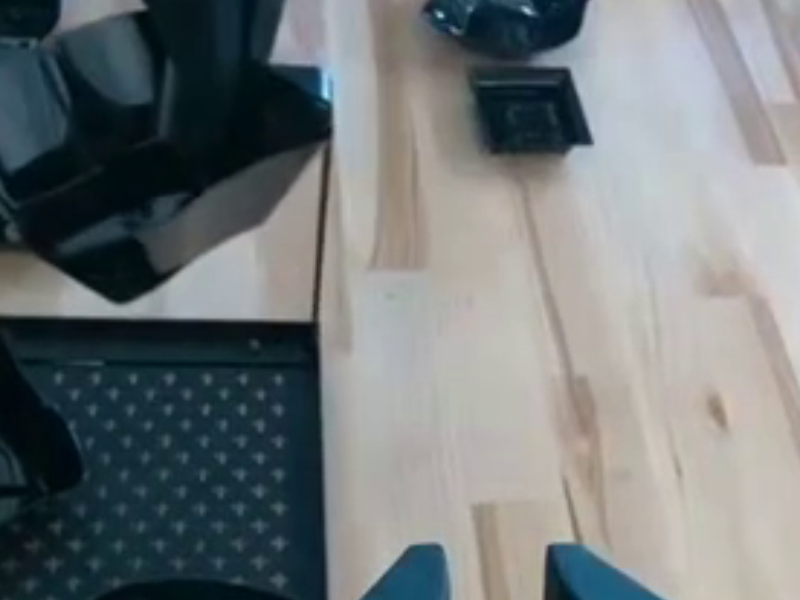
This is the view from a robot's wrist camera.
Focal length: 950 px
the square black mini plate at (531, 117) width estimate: 57 mm
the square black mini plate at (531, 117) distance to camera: 526 mm
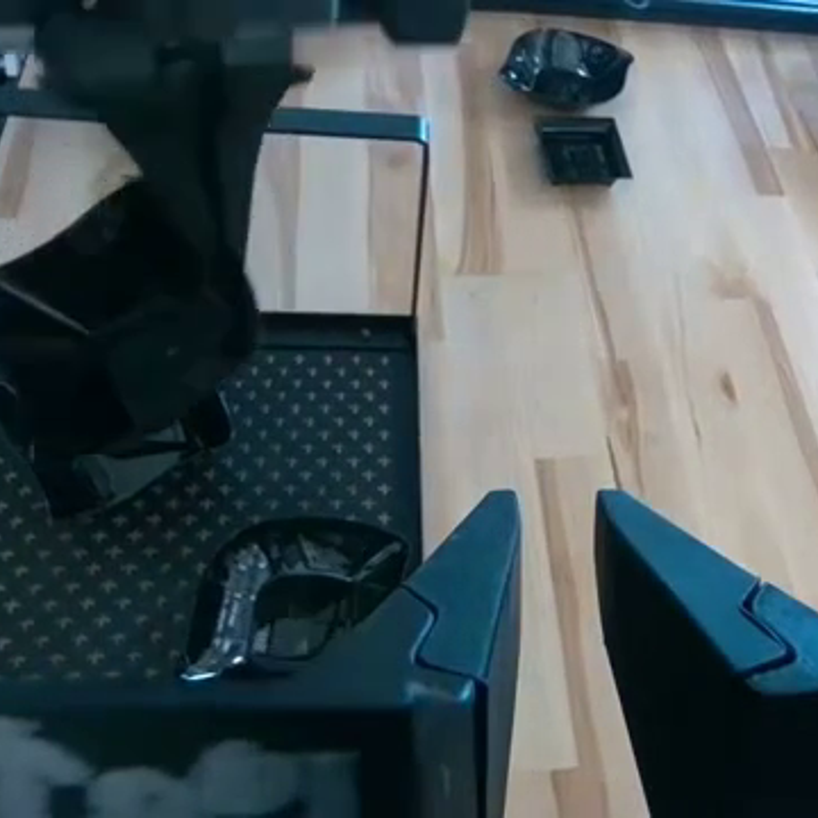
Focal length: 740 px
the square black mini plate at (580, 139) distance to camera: 532 mm
